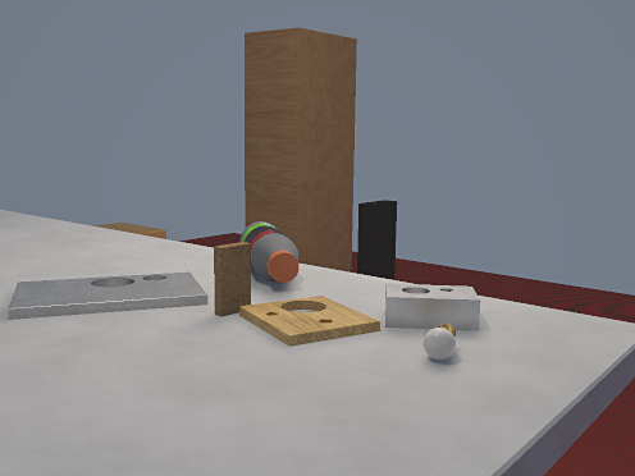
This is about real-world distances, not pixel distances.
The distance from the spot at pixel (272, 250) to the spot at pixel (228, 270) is 10.9 cm.
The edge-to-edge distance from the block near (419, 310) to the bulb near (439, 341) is 4.3 cm.
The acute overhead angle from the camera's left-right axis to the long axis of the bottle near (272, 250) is 76 deg.
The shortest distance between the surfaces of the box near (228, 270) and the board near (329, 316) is 0.7 cm.
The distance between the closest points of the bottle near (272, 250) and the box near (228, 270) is 5.8 cm.
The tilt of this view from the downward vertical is 81 deg.
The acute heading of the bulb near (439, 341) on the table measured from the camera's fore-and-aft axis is 21 deg.
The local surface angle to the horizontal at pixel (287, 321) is 0 deg.
